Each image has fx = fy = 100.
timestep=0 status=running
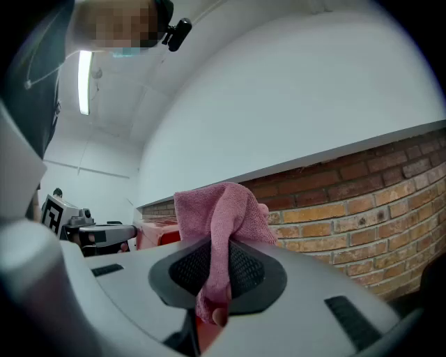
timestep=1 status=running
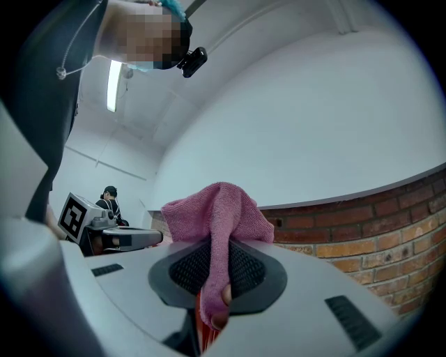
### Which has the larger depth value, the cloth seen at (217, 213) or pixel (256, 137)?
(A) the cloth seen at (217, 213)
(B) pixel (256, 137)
B

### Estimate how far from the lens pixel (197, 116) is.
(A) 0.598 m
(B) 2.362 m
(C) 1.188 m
C

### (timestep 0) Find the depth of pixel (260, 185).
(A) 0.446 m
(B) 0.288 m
A

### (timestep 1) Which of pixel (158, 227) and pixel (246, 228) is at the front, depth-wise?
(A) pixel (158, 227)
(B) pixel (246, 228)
B

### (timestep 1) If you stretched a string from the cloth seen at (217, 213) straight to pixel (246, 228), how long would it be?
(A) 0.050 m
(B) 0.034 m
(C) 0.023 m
B

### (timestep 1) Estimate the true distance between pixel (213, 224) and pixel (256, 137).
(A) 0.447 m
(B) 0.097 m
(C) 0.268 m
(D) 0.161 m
A

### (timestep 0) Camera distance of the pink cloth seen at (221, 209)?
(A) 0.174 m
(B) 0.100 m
B

